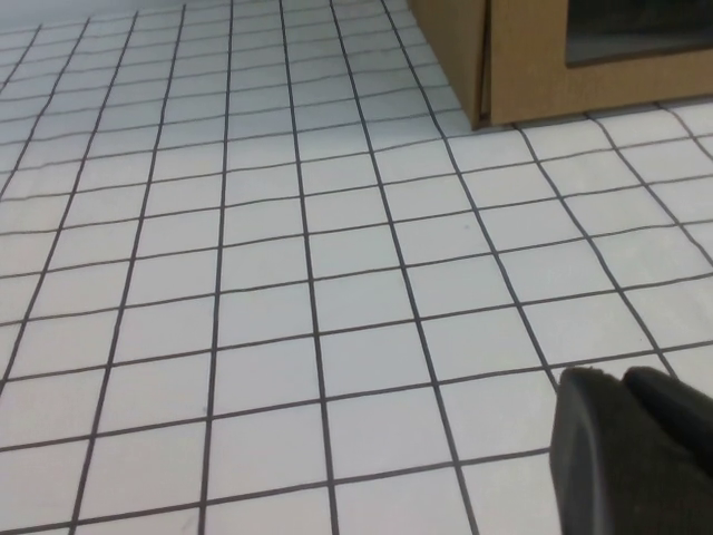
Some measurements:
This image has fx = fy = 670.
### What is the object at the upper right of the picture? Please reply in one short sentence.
It is a brown, box-like object with a dark opening or panel.

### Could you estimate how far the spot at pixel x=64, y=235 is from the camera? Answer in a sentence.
Along the camera's viewing axis, the spot at pixel x=64, y=235 is 39 centimeters out.

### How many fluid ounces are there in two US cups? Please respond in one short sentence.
There are 16 US fluid ounces in two US cups.

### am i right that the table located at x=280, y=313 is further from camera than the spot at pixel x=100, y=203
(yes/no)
No.

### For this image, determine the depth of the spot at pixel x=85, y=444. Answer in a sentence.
The spot at pixel x=85, y=444 has a depth from the camera of 28 centimeters.

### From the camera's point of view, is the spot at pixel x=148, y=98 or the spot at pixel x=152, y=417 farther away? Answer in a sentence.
Of the spot at pixel x=152, y=417 and the spot at pixel x=148, y=98, the camera is farther from the spot at pixel x=148, y=98.

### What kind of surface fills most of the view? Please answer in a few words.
A white surface with dark grid lines

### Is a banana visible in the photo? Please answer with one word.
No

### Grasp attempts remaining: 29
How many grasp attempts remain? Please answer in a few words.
29 grasp attempts

